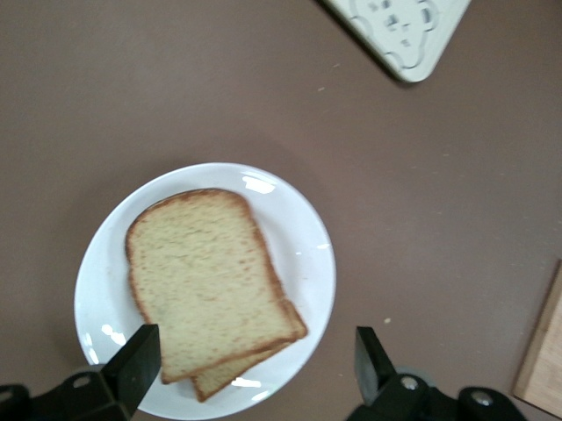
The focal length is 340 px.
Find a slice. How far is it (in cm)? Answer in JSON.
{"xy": [204, 281], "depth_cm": 28.0}
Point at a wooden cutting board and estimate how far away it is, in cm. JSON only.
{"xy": [539, 381], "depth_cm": 53.7}
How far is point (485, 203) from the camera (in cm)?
47.9
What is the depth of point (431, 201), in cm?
43.6
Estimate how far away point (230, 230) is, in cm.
29.0
